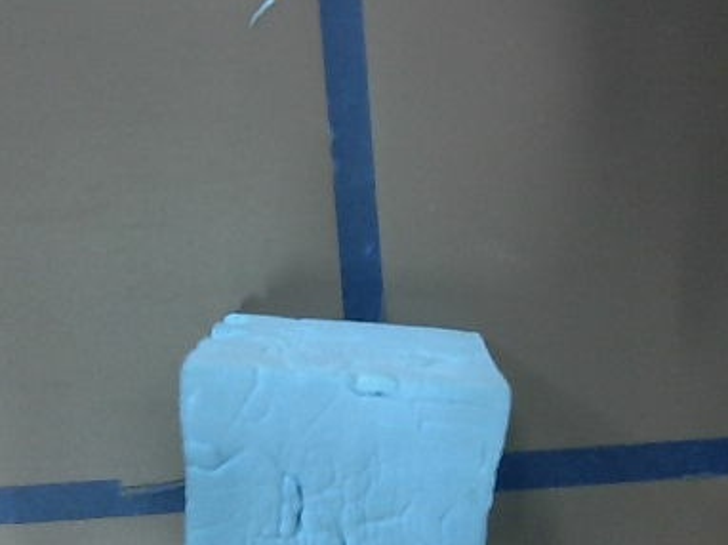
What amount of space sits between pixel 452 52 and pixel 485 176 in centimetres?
2.9

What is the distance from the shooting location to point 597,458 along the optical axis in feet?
0.710

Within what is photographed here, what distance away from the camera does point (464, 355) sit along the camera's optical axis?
18.4 centimetres

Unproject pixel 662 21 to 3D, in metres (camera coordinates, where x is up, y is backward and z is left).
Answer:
(0.057, -0.205, -0.068)

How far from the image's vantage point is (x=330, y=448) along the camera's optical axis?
156 mm

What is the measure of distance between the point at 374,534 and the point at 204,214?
90 millimetres

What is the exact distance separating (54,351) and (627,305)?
13.9cm

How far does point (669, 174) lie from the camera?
209 millimetres

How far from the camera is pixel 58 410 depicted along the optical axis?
0.216 meters

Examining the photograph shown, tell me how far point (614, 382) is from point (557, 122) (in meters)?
0.064

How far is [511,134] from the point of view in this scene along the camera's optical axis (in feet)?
0.682

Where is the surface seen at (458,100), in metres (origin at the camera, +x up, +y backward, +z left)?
(0.040, -0.207, -0.022)

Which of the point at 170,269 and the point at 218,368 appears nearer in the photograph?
the point at 218,368

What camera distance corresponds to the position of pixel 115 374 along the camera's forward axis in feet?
0.706

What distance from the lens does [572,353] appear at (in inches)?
8.40

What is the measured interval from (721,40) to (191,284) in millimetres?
135

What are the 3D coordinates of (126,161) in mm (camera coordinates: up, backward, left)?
(26, -209, 56)

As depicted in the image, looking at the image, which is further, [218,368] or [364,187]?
[364,187]

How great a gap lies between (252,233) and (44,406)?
6.8 cm

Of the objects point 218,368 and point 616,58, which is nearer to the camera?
point 218,368

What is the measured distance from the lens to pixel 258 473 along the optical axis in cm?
15.6
